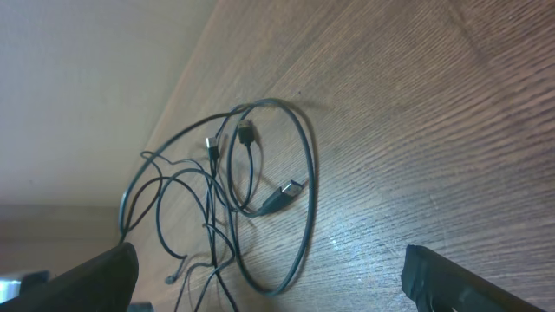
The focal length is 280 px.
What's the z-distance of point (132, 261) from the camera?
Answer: That's 9.1 cm.
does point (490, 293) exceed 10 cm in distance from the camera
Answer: no
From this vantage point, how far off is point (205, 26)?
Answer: Maybe 47.5 cm.
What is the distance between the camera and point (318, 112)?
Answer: 22.5 cm or so.
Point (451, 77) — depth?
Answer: The camera is 14.7 cm from point (451, 77).
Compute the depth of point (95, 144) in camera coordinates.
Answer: I'd estimate 69.7 cm.
